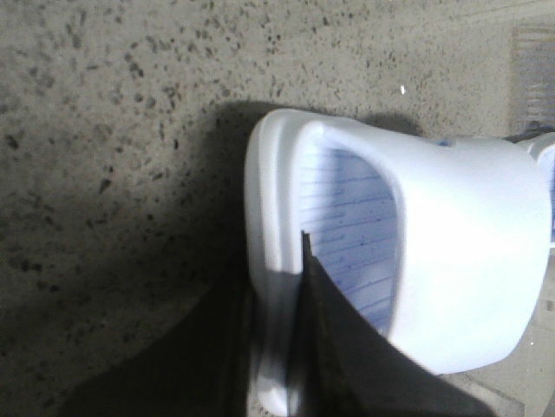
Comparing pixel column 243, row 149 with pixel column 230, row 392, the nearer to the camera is pixel column 230, row 392.
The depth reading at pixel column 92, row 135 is 9.8 cm.
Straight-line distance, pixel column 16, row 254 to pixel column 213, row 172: 5.3 cm.
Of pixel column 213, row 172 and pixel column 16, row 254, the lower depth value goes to pixel column 16, row 254.
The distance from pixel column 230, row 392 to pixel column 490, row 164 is 13.5 cm.
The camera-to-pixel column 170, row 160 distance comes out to 11.3 cm.
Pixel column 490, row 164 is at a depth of 15.9 cm.
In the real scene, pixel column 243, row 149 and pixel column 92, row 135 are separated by 4.6 cm, point to point.
